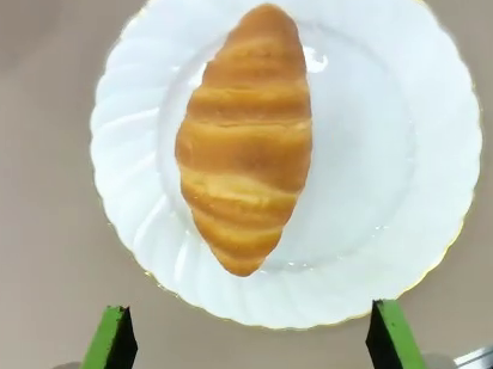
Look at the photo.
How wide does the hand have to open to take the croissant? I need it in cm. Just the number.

6.3

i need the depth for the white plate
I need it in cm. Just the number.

23.7

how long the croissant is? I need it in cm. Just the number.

12.5

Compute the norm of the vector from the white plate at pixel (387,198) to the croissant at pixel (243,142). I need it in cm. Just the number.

9.7

